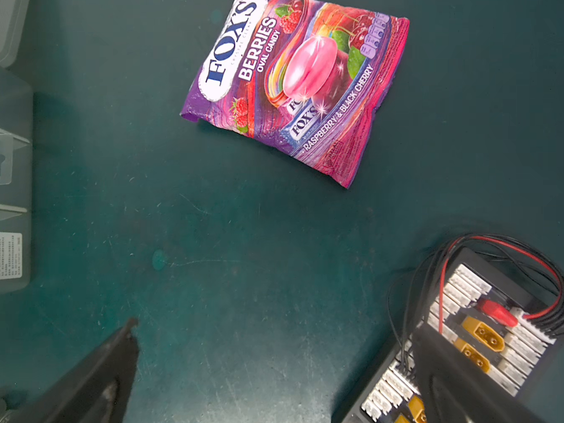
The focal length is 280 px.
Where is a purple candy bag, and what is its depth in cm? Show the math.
Position in the image: (293, 77)
Endpoints: (219, 35), (379, 104)
Size in pixels = √((379 − 219)² + (104 − 35)²) = 174 px
Real size ≈ 14.1 cm
Distance = focal length × real size ÷ size in pixels = 280 × 14.1 ÷ 174 = 22.7 cm
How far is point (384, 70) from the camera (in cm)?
21.7
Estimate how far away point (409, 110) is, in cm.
22.4
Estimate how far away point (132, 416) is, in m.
0.207
